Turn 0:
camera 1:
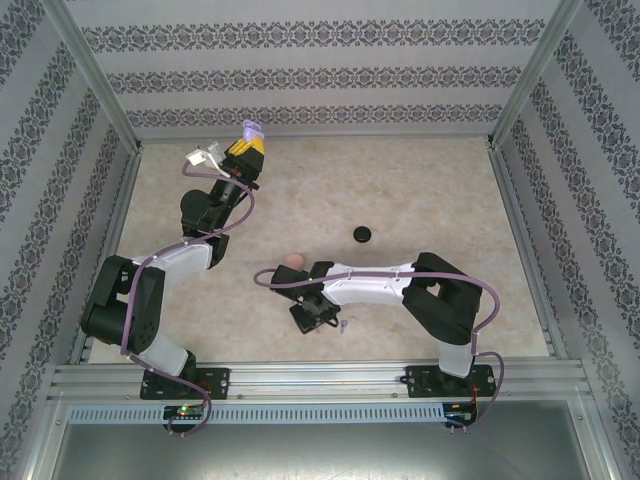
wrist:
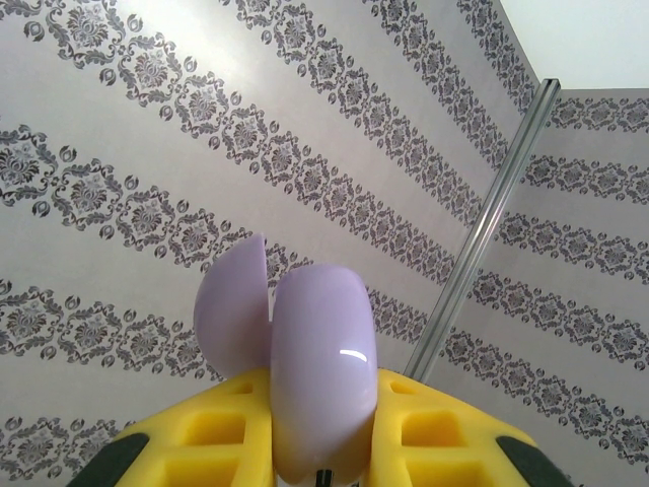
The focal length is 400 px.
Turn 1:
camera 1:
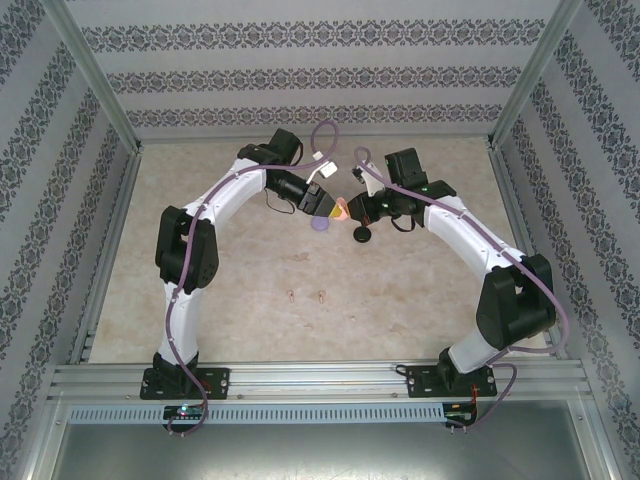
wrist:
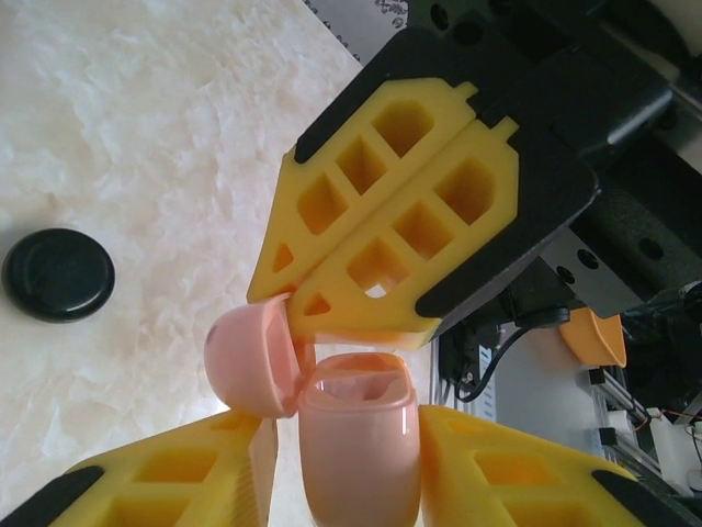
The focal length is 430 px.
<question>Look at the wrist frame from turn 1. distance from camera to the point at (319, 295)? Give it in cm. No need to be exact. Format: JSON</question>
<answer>{"answer_cm": 9}</answer>
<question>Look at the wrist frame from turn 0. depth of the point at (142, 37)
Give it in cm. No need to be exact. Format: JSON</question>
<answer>{"answer_cm": 37}</answer>
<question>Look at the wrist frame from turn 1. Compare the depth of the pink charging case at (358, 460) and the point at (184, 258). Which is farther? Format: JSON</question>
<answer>{"answer": "point at (184, 258)"}</answer>
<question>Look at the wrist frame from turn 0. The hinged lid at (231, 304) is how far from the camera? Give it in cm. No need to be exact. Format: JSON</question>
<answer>{"answer_cm": 9}</answer>
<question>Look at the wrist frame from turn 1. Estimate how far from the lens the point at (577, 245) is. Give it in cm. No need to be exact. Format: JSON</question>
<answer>{"answer_cm": 11}</answer>
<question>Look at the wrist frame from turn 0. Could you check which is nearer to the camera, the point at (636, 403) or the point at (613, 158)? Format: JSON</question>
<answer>{"answer": "point at (636, 403)"}</answer>
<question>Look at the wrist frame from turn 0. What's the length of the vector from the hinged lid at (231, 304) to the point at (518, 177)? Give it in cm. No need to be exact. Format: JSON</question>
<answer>{"answer_cm": 89}</answer>
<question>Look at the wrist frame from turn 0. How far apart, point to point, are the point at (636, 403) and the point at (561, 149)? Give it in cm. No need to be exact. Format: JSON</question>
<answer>{"answer_cm": 48}</answer>
